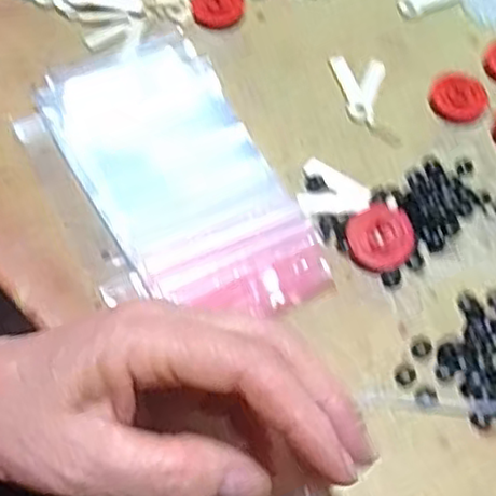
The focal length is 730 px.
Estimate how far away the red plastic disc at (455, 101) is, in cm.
42.4
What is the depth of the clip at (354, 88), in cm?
42.1
